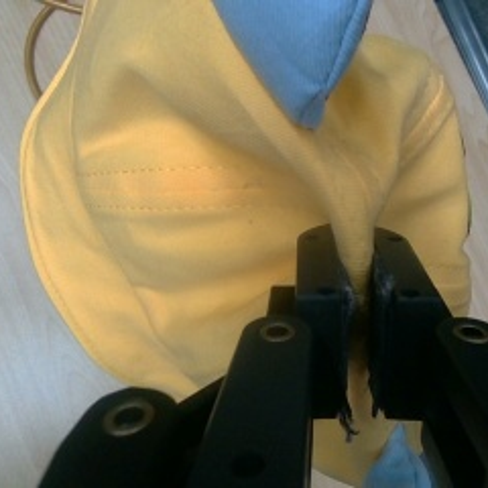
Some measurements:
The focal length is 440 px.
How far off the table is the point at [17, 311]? 0.0 in
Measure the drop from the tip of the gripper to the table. 10.9 in
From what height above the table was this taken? 15.1 in
